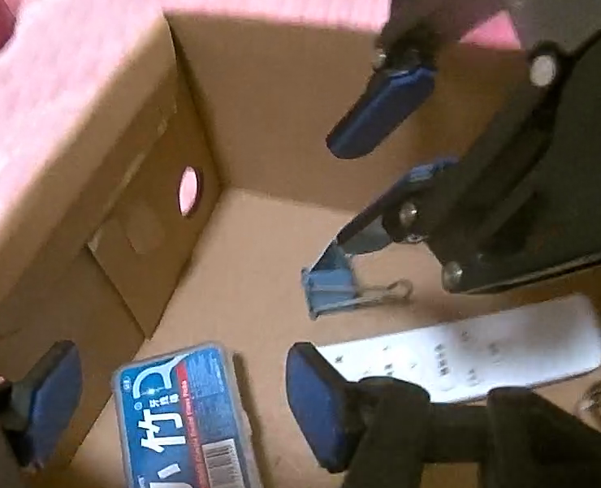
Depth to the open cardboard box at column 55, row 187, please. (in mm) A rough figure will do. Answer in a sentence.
That's 212 mm.
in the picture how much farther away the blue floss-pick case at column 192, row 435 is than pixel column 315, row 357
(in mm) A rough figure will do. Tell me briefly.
Approximately 105 mm.
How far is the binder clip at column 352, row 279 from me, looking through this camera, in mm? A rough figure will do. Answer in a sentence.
It's about 279 mm away.
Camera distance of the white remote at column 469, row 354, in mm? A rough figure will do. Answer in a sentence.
The white remote at column 469, row 354 sits about 264 mm away.
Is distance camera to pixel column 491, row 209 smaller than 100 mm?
no
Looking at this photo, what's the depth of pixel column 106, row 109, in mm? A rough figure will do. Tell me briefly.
About 230 mm from the camera.
